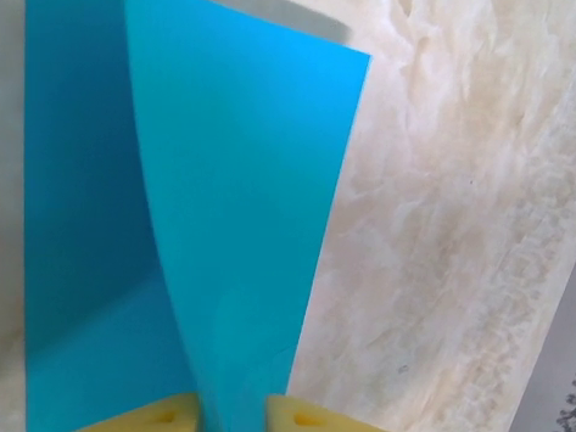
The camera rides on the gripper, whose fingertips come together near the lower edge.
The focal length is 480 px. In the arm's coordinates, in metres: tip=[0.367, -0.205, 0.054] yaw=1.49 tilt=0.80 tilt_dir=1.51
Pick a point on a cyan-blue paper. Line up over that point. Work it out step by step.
Cyan-blue paper: at (246, 100)
Where the gripper would land: (133, 340)
Offset right in the image ≈ 0.036 m
Offset up in the image ≈ 0.052 m
Image right, in the arm's axes = (cos(yaw), sin(yaw)) = (cos(1.49), sin(1.49)) = (0.081, 0.997)
Image up, in the arm's axes = (-sin(yaw), cos(yaw)) = (-0.997, 0.081)
Move = offset right * image right + offset up * image up = 0.036 * (0.081, 0.997) + 0.052 * (-0.997, 0.081) = (-0.049, 0.040) m
Target = tip + move = (0.367, -0.205) + (-0.049, 0.040) = (0.318, -0.165) m
Length of the move = sqrt((-0.049)^2 + 0.040^2) = 0.063 m
Lined up already (within 0.02 m)? 0.063 >= 0.02, so no
